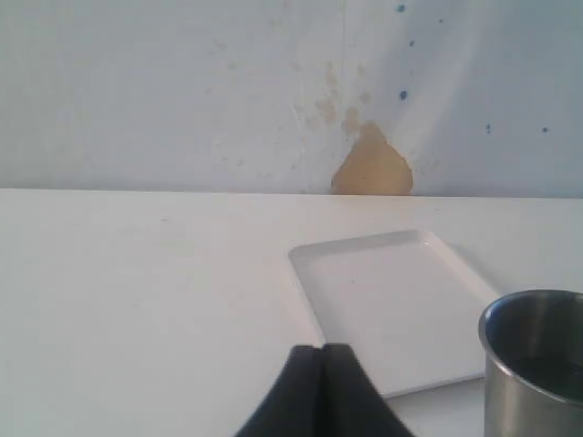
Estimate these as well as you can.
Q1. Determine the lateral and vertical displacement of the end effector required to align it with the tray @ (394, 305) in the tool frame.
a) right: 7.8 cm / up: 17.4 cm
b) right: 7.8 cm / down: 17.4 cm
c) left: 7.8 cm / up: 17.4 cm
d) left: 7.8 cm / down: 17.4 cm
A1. b

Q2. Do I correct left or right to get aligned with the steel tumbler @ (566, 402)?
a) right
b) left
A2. a

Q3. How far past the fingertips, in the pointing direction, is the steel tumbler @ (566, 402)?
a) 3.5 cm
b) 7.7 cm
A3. b

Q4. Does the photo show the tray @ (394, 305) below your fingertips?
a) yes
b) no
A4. b

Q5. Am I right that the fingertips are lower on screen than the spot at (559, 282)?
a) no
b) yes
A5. b

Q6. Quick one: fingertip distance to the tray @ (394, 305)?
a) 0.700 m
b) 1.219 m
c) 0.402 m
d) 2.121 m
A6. c

